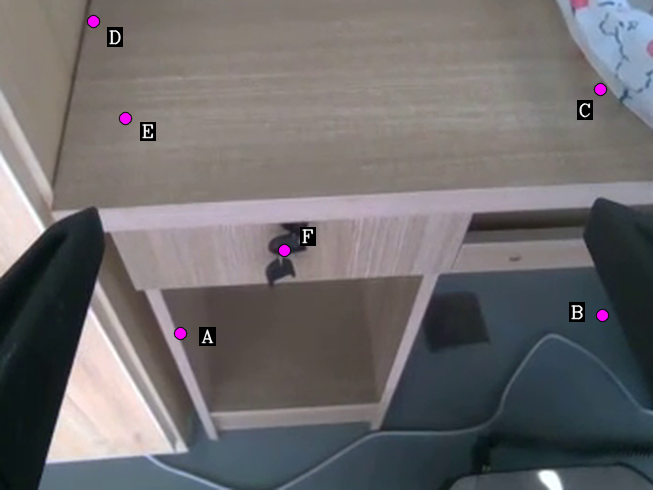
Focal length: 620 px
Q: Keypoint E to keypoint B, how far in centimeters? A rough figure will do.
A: 98
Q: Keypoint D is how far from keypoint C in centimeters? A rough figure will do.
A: 42
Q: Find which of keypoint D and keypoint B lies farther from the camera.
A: keypoint B
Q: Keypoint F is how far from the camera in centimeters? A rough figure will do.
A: 47
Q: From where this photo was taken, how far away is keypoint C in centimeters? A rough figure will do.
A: 51
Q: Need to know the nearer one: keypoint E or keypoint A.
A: keypoint E
